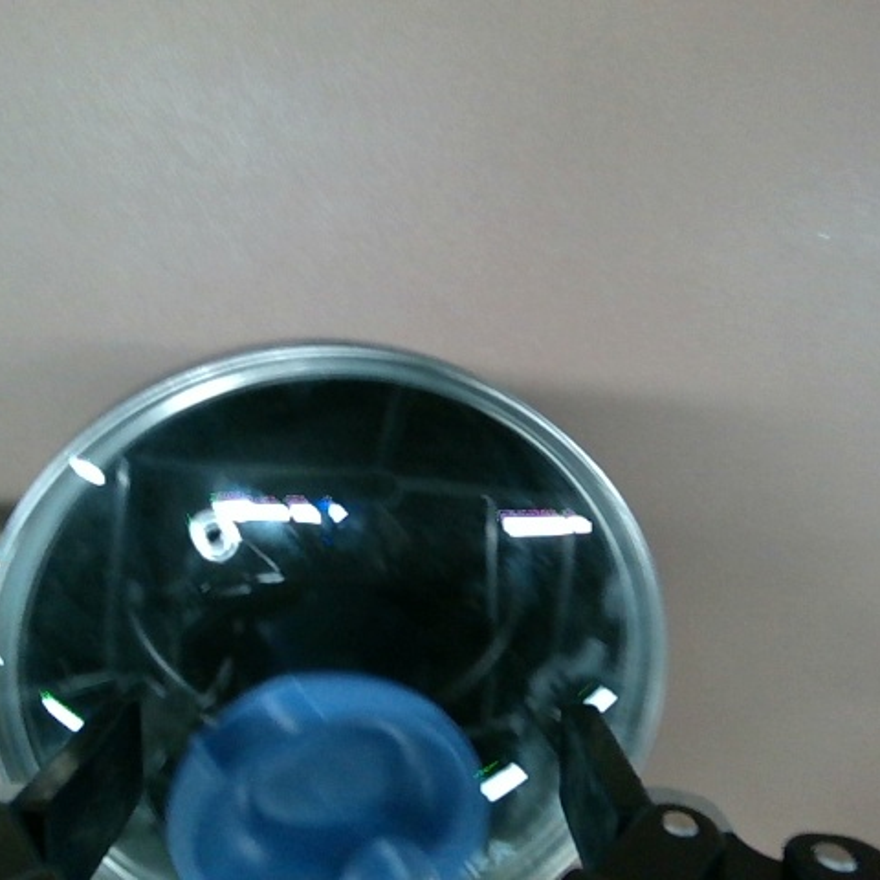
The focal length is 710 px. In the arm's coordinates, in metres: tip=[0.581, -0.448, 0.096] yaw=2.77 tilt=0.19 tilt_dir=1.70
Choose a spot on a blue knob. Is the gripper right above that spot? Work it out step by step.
Blue knob: at (327, 780)
Going straight down, the gripper lands at: (353, 716)
Gap right in the picture ≈ -0.006 m
Gap up in the picture ≈ 0.000 m
Picture right, in the arm's axes = (cos(yaw), sin(yaw)) = (cos(2.77), sin(2.77)) = (-0.932, 0.363)
Picture up, in the arm's axes = (-sin(yaw), cos(yaw)) = (-0.363, -0.932)
Move = gap right × picture right + gap up × picture up = -0.006 × (-0.932, 0.363) + 0.000 × (-0.363, -0.932) = (0.006, -0.002) m
Goal = tip + move = (0.581, -0.448) + (0.006, -0.002) = (0.587, -0.450) m
Distance to move = √(0.006² + (-0.002)²) = 0.006 m
Lined up (within 0.02 m)? 0.006 < 0.02, so yes
